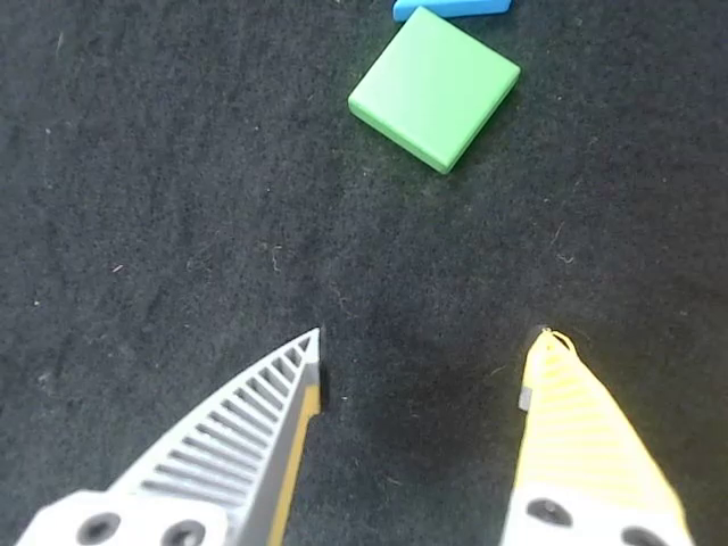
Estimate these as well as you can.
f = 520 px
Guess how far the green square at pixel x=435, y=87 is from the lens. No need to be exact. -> 15 centimeters.
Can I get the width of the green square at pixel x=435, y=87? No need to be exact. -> 4 centimeters.
